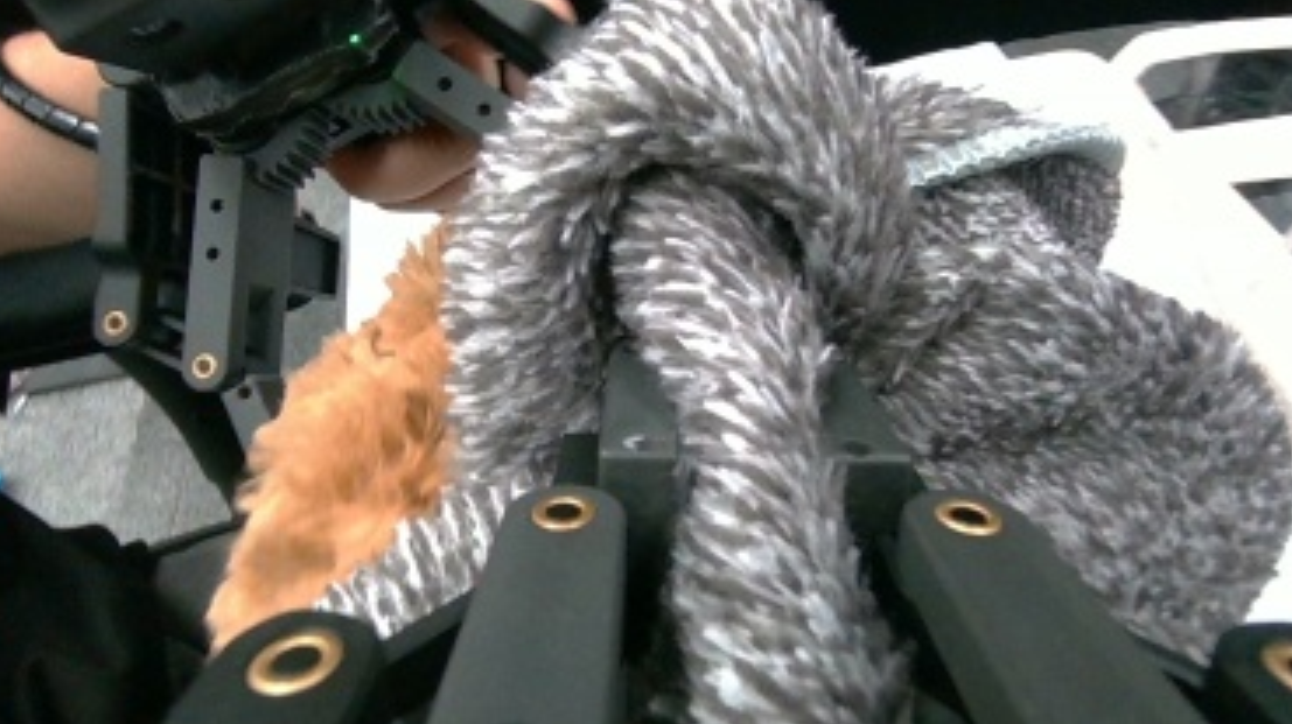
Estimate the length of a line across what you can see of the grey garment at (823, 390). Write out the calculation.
Physical span ≈ 10.9 cm
Edge pixels: (447, 254), (1277, 554)
Apparent span = √((1277 − 447)² + (554 − 254)²) = 883 px
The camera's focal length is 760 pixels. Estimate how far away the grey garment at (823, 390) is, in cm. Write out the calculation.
Distance from the camera = focal length × physical span ÷ apparent span = 760 × 10.9 ÷ 883 = 9.4 cm
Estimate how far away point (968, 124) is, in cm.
10.9
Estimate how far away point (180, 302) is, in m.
0.17
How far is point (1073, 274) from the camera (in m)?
0.09
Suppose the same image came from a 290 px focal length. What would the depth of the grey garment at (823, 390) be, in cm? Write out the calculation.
Distance from the camera = focal length × physical span ÷ apparent span = 290 × 10.9 ÷ 883 = 3.6 cm
